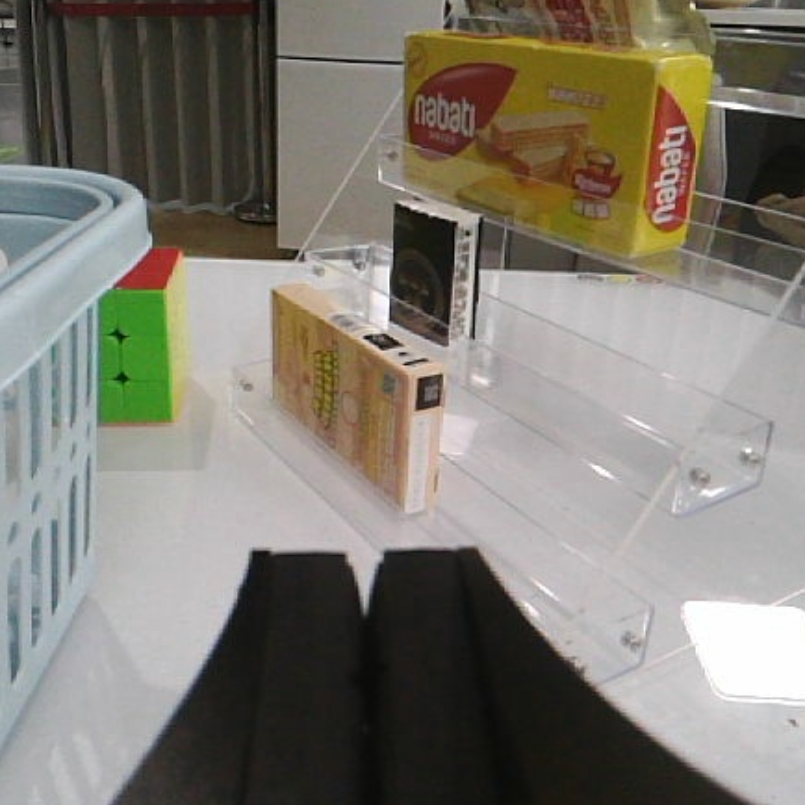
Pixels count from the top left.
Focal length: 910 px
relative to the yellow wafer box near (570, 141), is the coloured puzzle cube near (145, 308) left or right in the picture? left
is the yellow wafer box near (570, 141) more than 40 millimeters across yes
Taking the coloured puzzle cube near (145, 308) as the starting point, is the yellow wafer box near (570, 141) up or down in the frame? up
